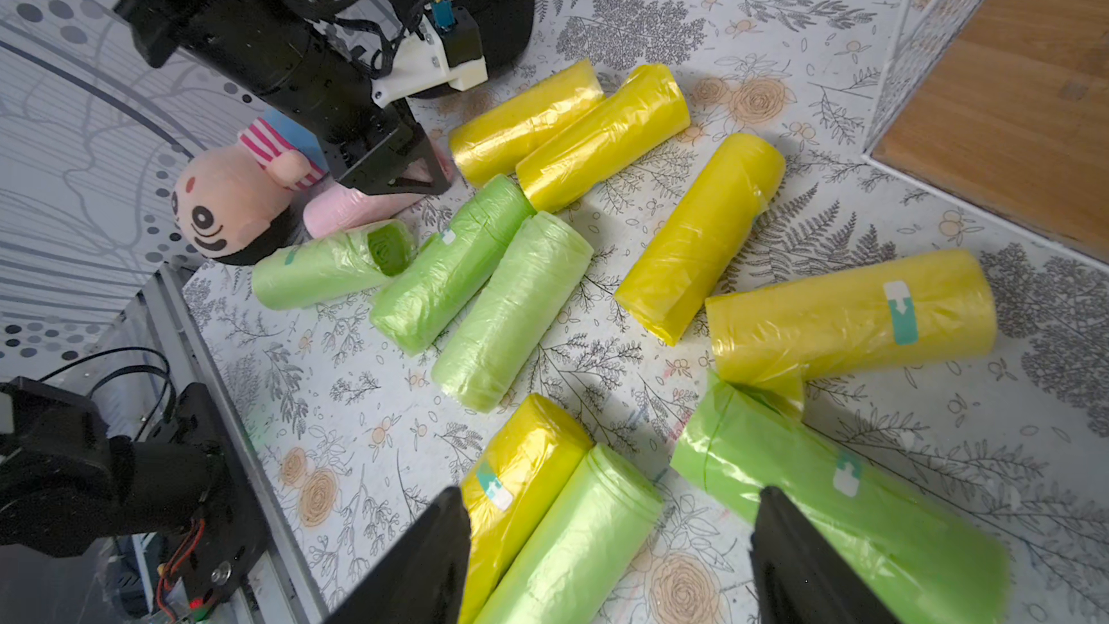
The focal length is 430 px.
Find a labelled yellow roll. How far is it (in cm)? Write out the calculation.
Location: (665, 289)
Edges: (641, 323), (768, 143)
Size in the image = √((768 - 641)² + (323 - 143)²) = 220 px
Actual size ≈ 13.1 cm
Distance from the camera = focal length × actual size / size in the image = 430 × 13.1 / 220 = 25.6 cm
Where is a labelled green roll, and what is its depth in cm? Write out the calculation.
Location: (545, 262)
Edges: (482, 292), (544, 332)
Size in the image = √((544 - 482)² + (332 - 292)²) = 74 px
Actual size ≈ 4.9 cm
Distance from the camera = focal length × actual size / size in the image = 430 × 4.9 / 74 = 28.5 cm
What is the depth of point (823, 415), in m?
0.246
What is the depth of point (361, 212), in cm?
39.5
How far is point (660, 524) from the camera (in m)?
0.253
